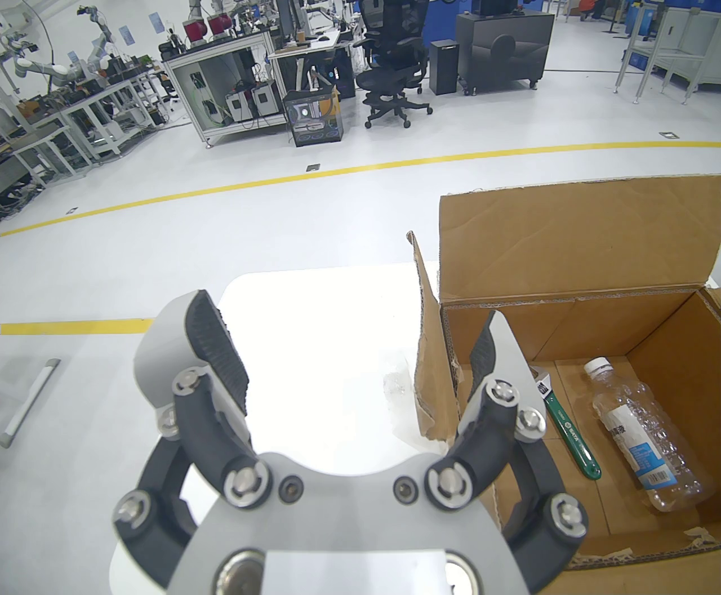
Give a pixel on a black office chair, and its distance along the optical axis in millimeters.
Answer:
(392, 81), 2415 millimeters

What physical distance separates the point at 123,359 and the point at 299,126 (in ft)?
7.714

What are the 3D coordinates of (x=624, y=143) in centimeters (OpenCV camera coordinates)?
(211.6, -120.7, 188.0)

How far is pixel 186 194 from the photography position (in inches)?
91.95

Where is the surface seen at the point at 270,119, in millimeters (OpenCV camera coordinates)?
(-839, -1879, 2727)

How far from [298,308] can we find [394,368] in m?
0.232

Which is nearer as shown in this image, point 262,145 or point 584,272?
point 584,272

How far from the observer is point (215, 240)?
1834 millimetres

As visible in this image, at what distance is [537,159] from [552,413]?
2204 millimetres

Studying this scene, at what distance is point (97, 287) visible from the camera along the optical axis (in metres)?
1.721

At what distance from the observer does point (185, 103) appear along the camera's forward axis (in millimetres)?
2644

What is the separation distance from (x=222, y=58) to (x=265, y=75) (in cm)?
49.4

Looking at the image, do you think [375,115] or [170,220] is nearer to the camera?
[170,220]

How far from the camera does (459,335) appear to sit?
1.179 ft

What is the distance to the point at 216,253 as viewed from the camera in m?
1.747

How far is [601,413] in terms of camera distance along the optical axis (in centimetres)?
33.0

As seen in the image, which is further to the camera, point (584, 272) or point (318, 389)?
point (318, 389)

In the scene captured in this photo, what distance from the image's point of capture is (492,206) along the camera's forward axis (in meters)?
0.267
